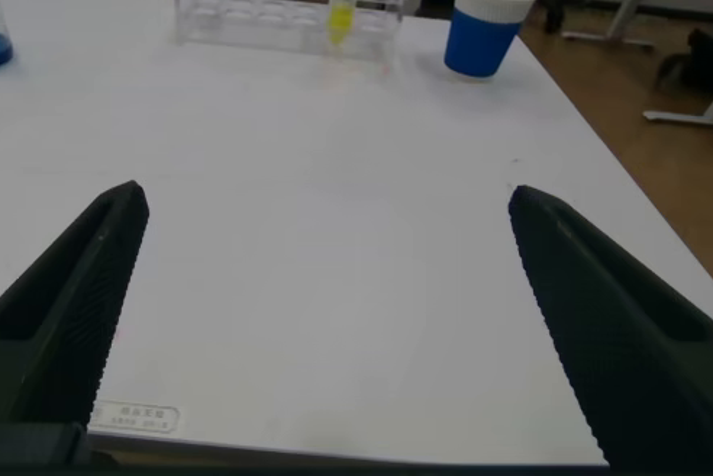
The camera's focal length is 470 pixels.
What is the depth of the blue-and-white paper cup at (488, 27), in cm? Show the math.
Real size ~ 6.4 cm
Edges: (452, 21), (516, 32)
Apparent size = sqrt((516 - 452)**2 + (32 - 21)**2) = 65 px
Distance from the camera = focal length * real size / apparent size = 470 * 6.4 / 65 = 46.3 cm
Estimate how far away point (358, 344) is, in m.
0.258
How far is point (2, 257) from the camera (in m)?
0.279
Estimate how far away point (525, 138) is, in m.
0.431
